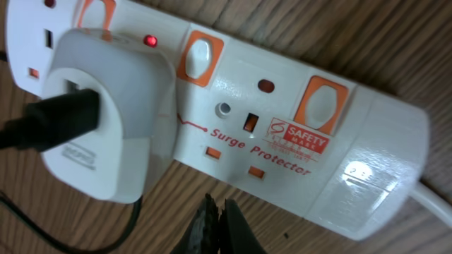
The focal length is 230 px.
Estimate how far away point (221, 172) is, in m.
0.112
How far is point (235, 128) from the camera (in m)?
0.101
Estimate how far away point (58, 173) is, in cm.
9.4
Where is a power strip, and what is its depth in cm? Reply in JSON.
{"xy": [335, 169], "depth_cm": 9.6}
